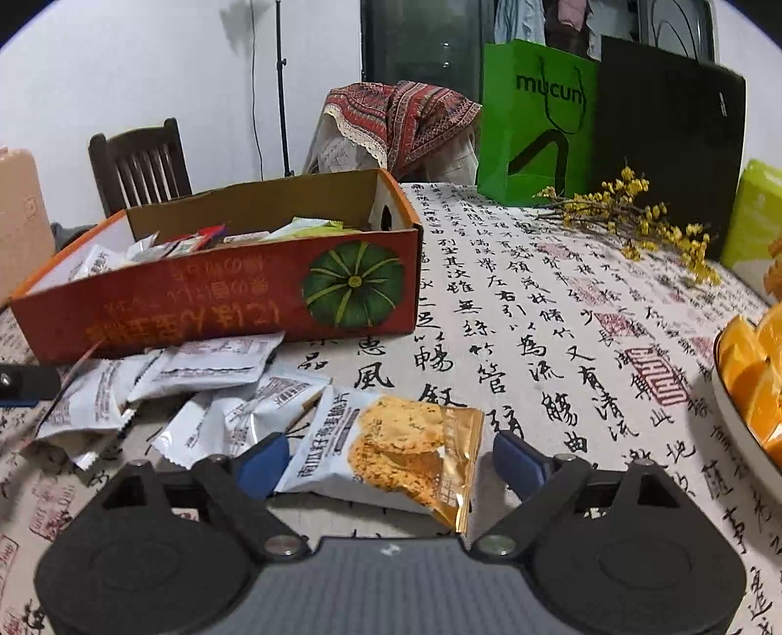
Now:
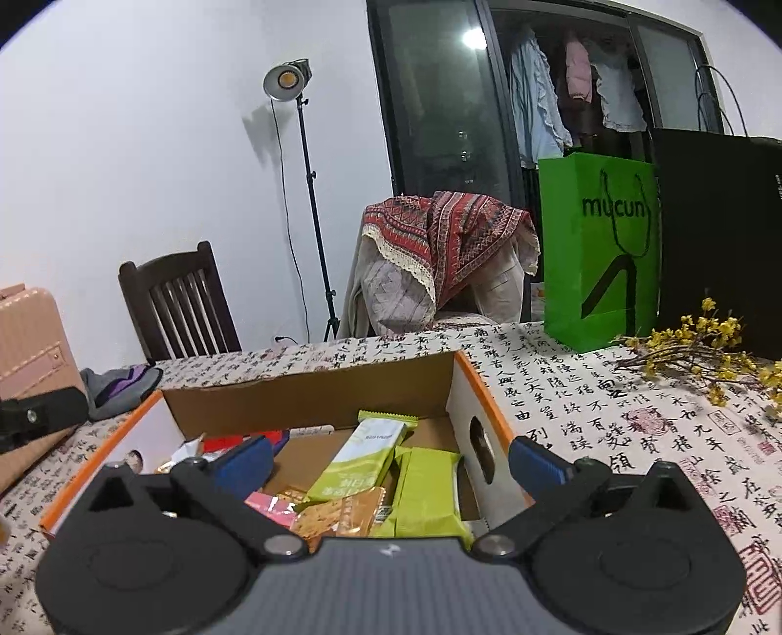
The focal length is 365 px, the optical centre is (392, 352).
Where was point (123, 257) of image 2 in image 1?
[95, 131]
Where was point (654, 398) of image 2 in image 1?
[566, 240]
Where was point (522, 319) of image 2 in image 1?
hidden
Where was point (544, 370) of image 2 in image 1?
[466, 209]
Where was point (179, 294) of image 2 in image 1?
[143, 165]
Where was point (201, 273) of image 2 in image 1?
[165, 147]
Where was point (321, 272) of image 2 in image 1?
[282, 152]
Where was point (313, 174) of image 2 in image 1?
[283, 61]
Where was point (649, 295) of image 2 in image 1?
[580, 172]
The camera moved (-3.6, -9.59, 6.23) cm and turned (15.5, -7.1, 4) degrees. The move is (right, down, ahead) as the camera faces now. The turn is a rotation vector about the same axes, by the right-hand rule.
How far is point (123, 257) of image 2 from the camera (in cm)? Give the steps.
Match in image 1: (95, 131)
Lens distortion: too large to triangulate
Depth by eye: about 70.7 cm
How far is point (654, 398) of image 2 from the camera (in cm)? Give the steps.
Match in image 1: (566, 240)
Lens distortion: too large to triangulate
Depth by eye: about 32.2 cm
